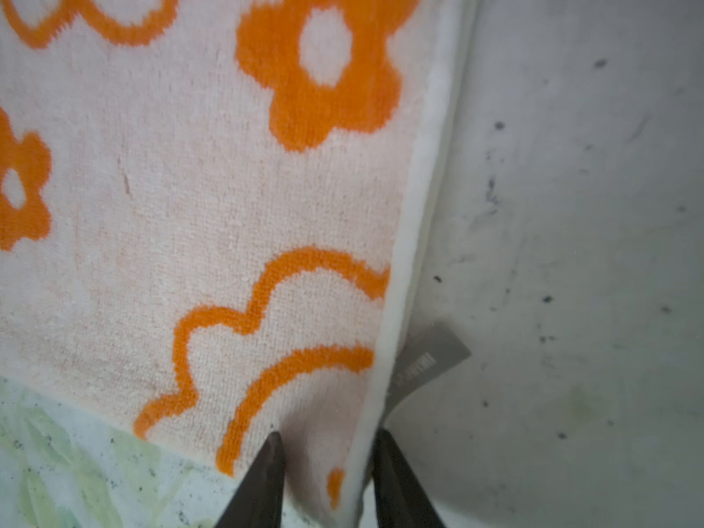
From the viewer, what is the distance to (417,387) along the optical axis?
0.091 m

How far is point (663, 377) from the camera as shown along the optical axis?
7.9 centimetres

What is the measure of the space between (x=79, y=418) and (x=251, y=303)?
0.376ft

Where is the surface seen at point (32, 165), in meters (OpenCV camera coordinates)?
(-0.118, -0.034, 0.101)

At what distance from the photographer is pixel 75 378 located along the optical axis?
4.27 inches

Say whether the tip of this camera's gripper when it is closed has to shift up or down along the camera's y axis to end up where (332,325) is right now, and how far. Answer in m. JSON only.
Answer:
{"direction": "up", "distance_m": 0.038}

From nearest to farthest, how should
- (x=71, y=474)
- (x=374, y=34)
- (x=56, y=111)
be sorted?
1. (x=374, y=34)
2. (x=56, y=111)
3. (x=71, y=474)

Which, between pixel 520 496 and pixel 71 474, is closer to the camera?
pixel 520 496

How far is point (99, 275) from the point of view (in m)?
0.100

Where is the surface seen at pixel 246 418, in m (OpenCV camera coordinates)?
(-0.035, 0.048, 0.093)

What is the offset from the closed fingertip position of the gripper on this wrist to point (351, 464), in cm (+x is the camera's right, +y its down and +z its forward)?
(0.9, 0.1, -0.5)

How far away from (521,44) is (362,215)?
5.4 cm

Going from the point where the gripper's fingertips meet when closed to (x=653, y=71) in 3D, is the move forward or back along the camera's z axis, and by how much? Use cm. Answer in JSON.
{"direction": "back", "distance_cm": 1.7}

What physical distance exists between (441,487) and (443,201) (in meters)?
0.082

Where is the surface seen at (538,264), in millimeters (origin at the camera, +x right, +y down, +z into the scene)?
(48, 0, 82)

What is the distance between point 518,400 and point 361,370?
1.75 inches

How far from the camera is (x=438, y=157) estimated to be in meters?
0.077

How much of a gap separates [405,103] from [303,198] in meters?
0.034

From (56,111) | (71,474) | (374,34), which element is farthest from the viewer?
(71,474)

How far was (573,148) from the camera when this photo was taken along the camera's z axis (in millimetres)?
78

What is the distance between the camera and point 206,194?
88mm

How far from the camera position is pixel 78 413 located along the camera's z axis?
0.123 m

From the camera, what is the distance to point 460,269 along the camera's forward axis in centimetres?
8.6

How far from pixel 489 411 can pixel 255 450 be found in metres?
0.074

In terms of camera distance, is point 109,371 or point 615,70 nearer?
point 615,70

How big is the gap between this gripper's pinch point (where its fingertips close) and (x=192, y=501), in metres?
0.073

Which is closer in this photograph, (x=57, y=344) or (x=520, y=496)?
(x=520, y=496)
